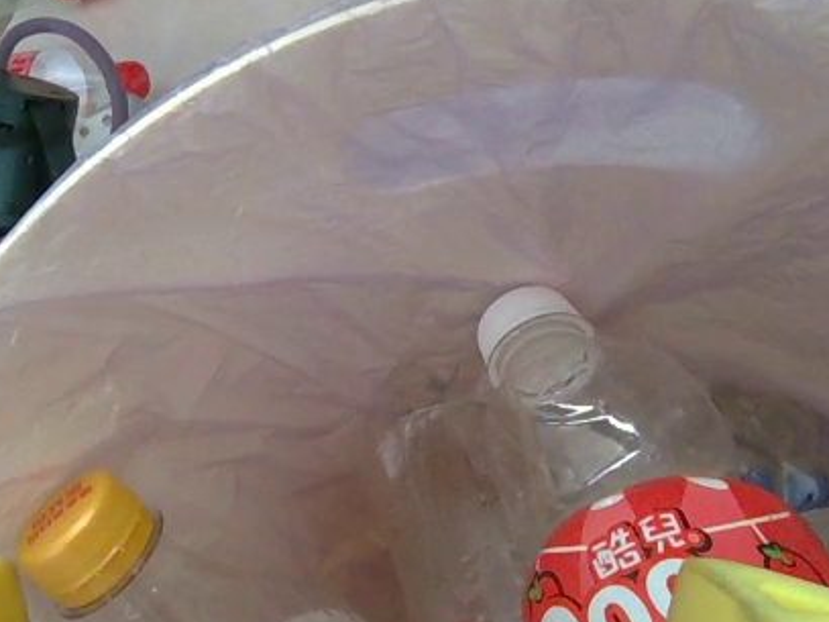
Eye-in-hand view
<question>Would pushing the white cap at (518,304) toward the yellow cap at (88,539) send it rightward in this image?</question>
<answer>No</answer>
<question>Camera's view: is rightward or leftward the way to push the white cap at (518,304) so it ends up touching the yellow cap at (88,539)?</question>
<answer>Leftward</answer>
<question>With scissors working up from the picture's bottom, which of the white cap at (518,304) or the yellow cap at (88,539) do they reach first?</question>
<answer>The yellow cap</answer>
